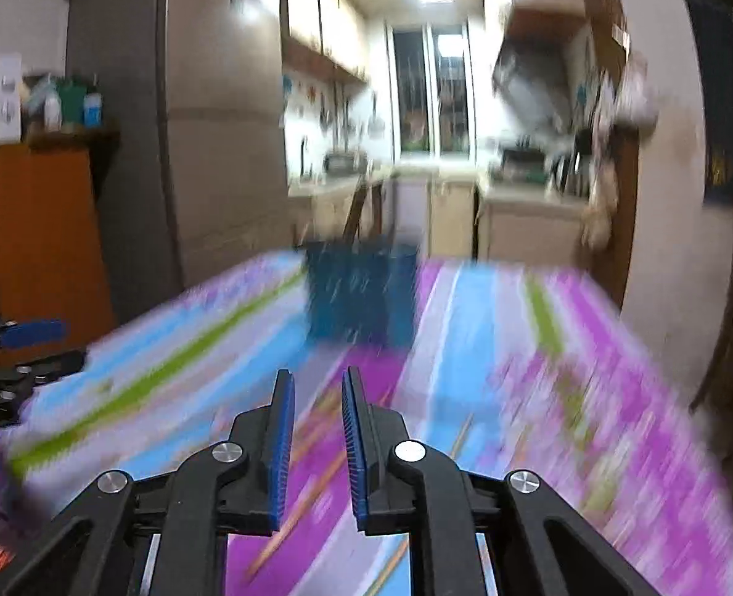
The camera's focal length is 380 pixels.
distance camera the tall fridge at 206,105
(in centimetres)
about 86.0 centimetres
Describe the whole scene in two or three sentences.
A dark two-fingered gripper reaches over a table covered with a brightly striped cloth, where several thin sticks lie and a dark blue container stands further back. Behind the table is a kitchen with cabinets, counters and a window. Parts of the picture are blurry.
In this picture, how far from the camera is the spot at pixel 129,112 (centimetres)?
about 79.6 centimetres
How far does the camera sit from the spot at pixel 433,247 (centimetres)?
about 312.3 centimetres
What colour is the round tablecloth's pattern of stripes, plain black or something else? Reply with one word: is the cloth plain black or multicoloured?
Multicoloured
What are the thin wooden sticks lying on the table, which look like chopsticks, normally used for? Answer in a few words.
Picking up food
